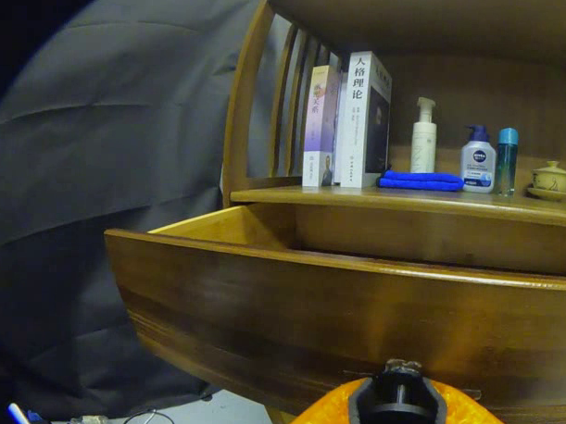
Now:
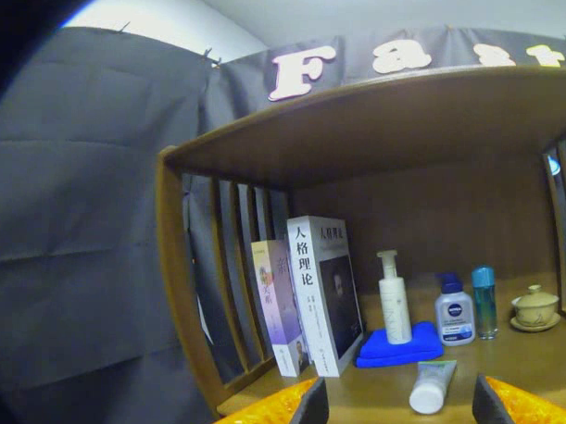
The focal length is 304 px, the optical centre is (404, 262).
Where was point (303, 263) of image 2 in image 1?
[357, 82]
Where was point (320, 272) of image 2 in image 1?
[369, 94]
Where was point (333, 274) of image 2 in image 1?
[377, 105]
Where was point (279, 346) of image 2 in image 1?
[311, 153]
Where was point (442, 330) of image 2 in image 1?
[464, 172]
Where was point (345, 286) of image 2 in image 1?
[383, 122]
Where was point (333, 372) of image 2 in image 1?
[356, 182]
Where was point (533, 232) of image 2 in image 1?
[557, 126]
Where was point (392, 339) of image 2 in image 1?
[416, 170]
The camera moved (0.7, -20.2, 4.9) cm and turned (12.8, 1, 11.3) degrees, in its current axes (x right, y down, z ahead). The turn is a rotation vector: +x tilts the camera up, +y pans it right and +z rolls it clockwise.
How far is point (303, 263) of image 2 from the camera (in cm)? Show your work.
In image 1: (357, 82)
Lens distortion: too large to triangulate
Depth ≈ 39.9 cm
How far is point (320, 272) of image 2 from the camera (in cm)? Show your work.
In image 1: (369, 94)
Lens distortion: too large to triangulate
Depth ≈ 41.0 cm
